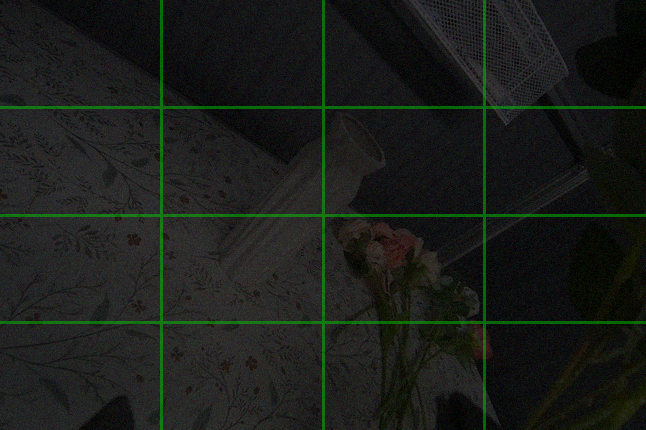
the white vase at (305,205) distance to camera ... 34.2 cm.
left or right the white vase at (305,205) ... Right.
